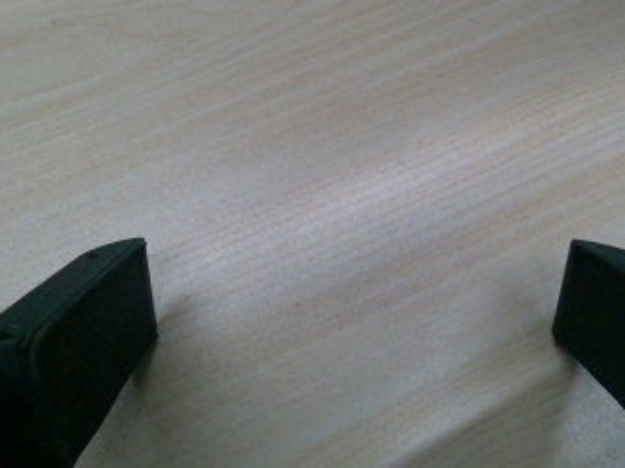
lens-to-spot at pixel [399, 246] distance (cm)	11.0
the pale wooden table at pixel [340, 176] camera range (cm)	11.9
